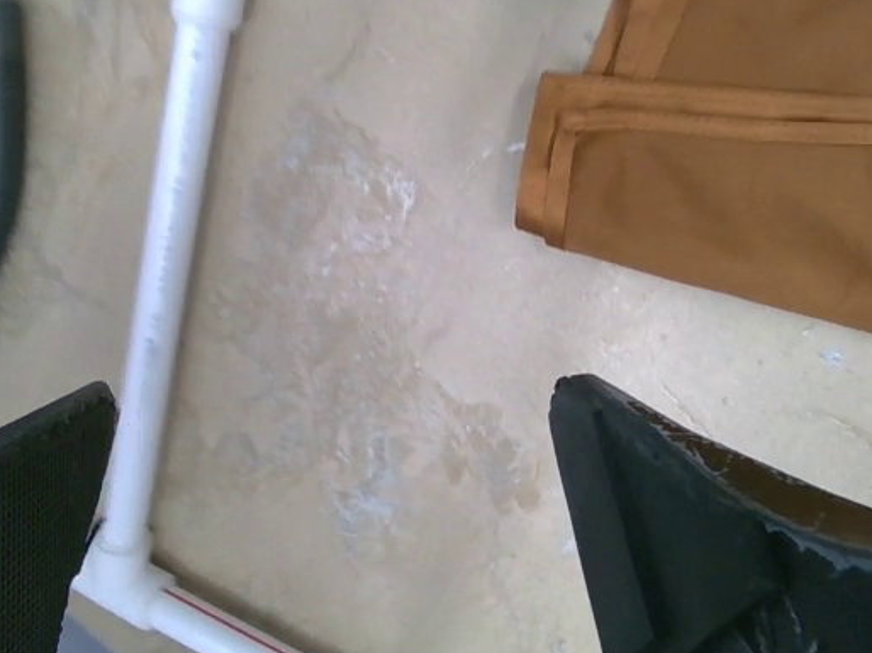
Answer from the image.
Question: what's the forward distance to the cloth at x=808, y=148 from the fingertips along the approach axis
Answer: Estimated 5.1 in.

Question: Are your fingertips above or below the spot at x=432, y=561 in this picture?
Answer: The fingertips appear above the spot at x=432, y=561 in the picture.

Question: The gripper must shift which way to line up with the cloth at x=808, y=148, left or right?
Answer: It's right for the cloth at x=808, y=148.

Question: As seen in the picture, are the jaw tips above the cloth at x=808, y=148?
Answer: No.

